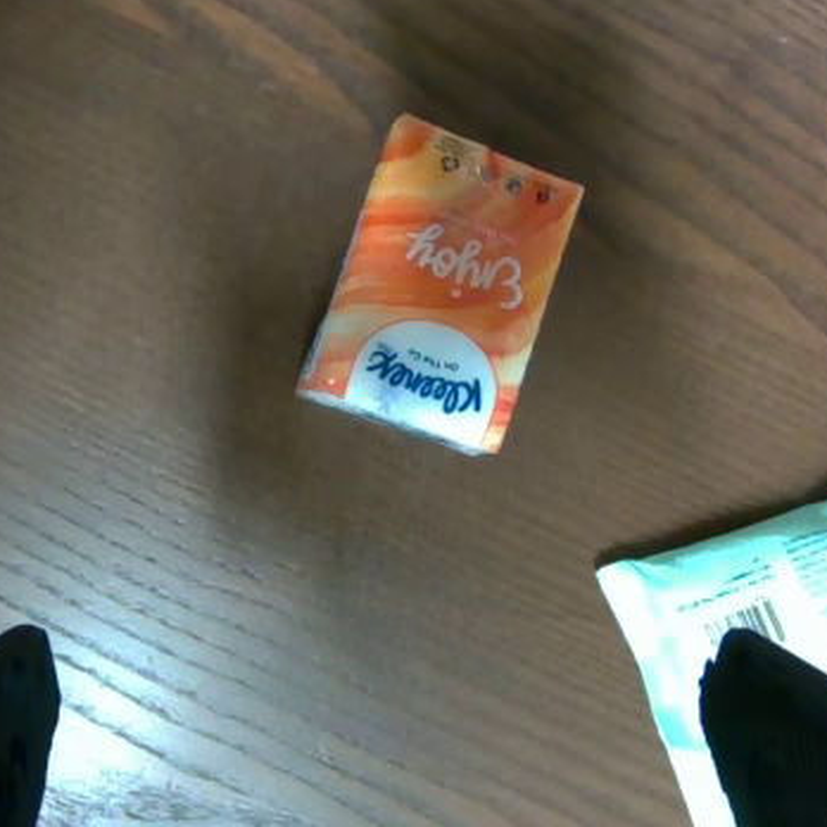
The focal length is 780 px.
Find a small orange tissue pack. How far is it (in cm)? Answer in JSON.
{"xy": [455, 253], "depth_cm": 19.3}
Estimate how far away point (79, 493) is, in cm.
20.5
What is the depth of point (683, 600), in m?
0.21
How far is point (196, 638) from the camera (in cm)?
20.7
